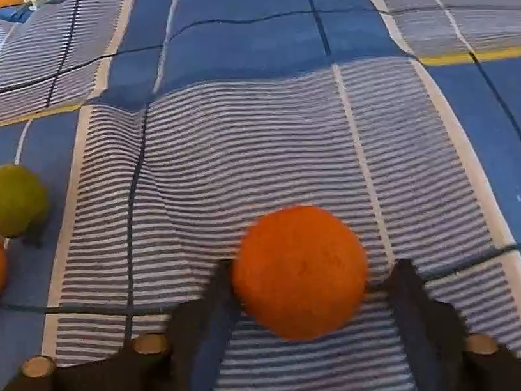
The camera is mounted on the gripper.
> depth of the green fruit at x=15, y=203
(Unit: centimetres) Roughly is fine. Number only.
13
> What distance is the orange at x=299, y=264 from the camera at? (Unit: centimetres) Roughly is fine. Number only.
9
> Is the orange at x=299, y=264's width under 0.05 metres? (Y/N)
Y
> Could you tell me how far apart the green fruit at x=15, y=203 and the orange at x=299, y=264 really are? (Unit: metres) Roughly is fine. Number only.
0.12
